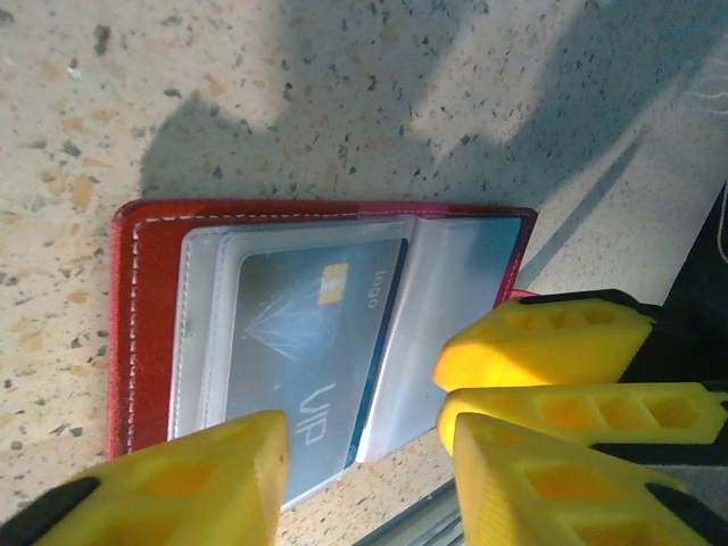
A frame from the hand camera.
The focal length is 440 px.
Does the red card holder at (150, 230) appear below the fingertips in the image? No.
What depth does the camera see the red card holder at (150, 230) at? Approximately 79 mm.
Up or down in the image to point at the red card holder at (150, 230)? Up.
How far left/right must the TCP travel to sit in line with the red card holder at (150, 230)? 40 mm to the left.
